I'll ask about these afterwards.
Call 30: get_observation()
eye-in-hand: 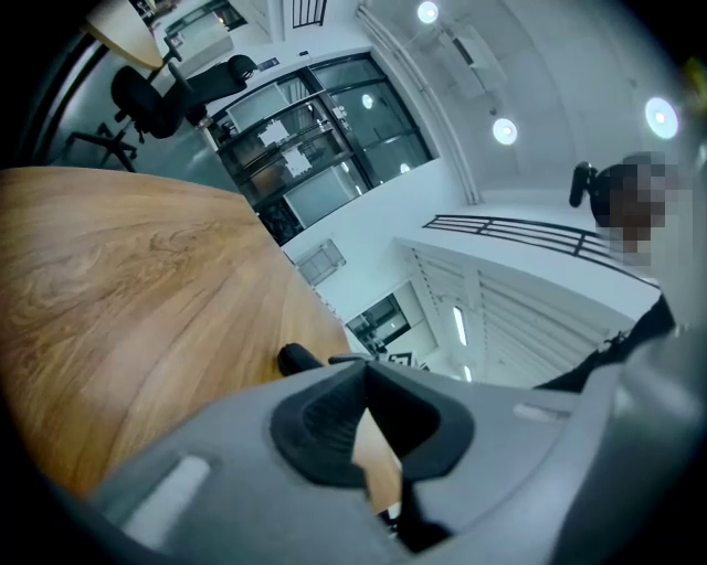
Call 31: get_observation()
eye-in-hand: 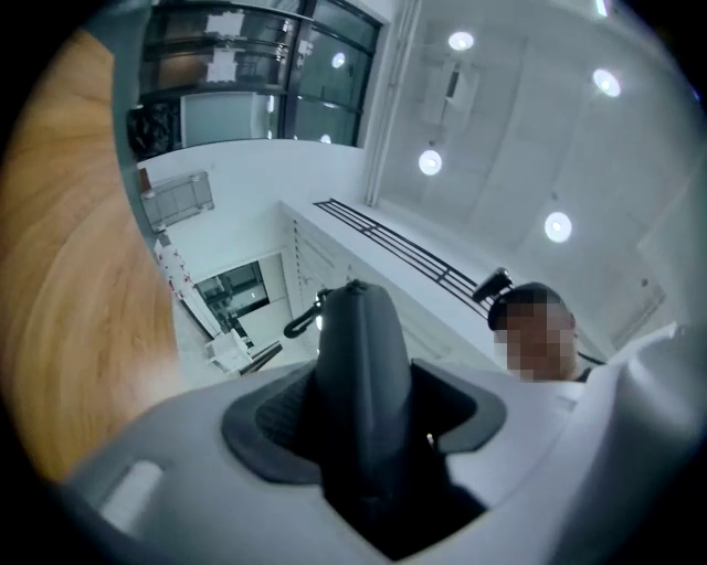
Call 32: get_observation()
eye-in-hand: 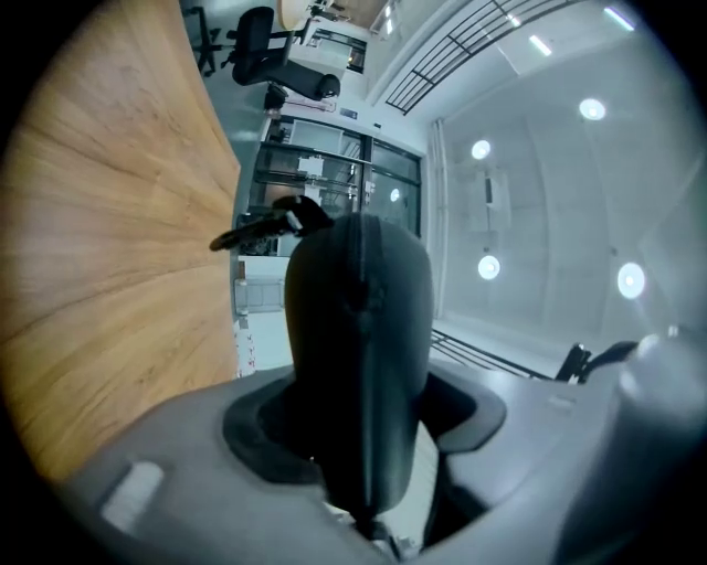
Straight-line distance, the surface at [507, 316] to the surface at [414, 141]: 4.91 metres.
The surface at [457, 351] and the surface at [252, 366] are 3.39 metres apart.
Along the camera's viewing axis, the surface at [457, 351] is 2.08 metres out.
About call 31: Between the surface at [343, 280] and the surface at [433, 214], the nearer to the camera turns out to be the surface at [343, 280].
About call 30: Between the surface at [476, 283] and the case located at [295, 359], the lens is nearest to the case located at [295, 359].
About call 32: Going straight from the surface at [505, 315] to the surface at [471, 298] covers 0.86 metres.
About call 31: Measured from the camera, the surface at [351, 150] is 3.07 metres away.
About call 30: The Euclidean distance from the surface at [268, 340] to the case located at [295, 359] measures 0.08 metres.
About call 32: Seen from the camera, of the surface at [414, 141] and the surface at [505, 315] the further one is the surface at [414, 141].
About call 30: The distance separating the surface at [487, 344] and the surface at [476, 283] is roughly 1.47 metres.
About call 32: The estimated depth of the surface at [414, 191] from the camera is 4.29 metres.
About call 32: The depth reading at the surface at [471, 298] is 3.50 metres.
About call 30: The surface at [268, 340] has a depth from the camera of 0.32 metres.
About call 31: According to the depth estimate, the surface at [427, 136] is 2.90 metres from the camera.
